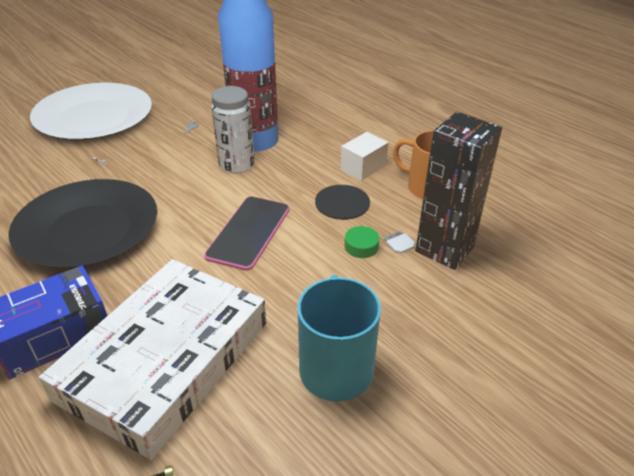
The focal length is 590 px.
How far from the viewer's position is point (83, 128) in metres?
1.121

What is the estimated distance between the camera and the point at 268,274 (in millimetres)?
834

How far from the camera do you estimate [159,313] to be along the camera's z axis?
71.7cm

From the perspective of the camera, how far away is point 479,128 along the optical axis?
73.7 cm

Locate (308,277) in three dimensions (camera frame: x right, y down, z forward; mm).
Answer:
(-12, 55, 830)

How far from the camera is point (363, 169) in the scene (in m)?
0.996

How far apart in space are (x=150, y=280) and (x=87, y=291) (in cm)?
7.4

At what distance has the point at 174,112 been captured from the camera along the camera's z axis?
1.179 metres

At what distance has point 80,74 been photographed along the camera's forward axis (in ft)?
4.272

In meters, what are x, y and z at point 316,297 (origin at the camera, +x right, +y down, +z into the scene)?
(0.000, 0.068, 0.677)

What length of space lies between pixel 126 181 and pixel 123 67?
485 millimetres

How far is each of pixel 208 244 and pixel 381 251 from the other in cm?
25.7

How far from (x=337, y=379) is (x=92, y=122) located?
76.3cm

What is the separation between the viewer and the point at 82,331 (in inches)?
28.44

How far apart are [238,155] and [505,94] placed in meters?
0.628

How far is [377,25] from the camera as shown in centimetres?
154.9

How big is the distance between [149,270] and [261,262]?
0.157m

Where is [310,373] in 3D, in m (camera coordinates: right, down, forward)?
(-0.007, 0.152, 0.661)
